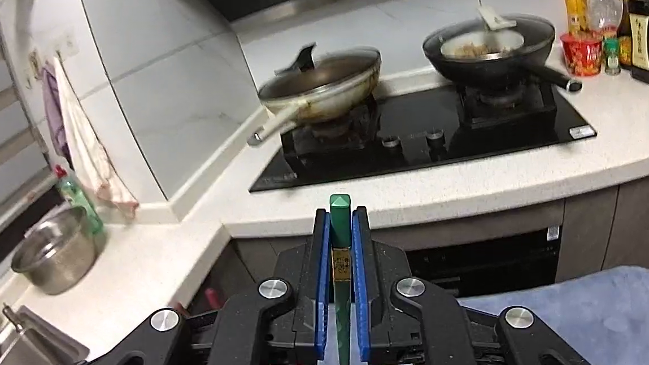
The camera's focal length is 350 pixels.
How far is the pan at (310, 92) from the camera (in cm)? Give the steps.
Real size ≈ 29.3 cm
Edge pixels: (261, 102), (380, 61)
Size in pixels = √((380 - 261)² + (102 - 61)²) = 126 px
Distance from the camera = focal length · real size / size in pixels = 350 · 29.3 / 126 = 81.4 cm
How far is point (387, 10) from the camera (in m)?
1.003
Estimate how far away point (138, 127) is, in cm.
67.9
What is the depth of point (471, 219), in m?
0.577
